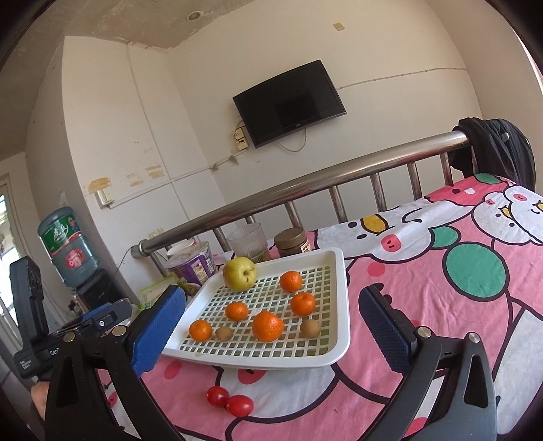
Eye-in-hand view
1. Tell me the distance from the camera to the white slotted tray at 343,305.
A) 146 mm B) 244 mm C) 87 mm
B
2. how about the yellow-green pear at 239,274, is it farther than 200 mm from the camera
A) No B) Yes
B
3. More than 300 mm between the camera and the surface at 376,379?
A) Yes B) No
B
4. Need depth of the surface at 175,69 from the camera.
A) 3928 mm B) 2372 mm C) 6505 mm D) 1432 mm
D
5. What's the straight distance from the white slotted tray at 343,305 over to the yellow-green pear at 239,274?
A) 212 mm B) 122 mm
A
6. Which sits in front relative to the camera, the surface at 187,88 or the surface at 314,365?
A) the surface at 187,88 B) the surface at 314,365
B
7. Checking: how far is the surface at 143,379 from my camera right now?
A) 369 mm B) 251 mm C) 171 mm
B
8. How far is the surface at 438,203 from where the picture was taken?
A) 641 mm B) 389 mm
B
